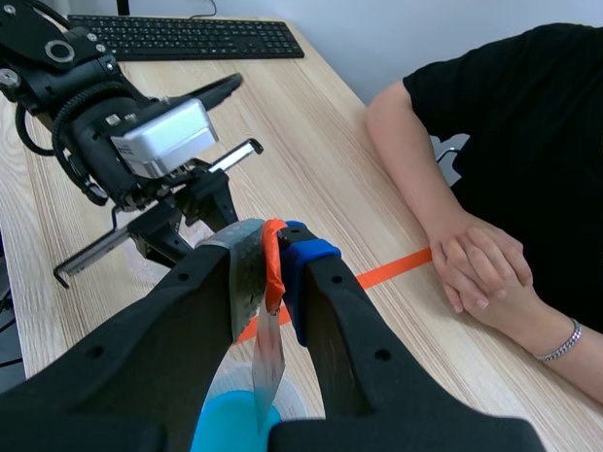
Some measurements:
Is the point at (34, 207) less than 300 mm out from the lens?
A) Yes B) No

B

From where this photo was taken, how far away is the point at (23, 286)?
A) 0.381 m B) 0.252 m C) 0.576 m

A

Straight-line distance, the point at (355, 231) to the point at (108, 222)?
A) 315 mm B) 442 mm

A

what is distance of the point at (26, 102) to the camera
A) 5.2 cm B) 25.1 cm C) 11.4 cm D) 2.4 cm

B

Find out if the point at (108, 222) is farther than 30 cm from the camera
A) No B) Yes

B

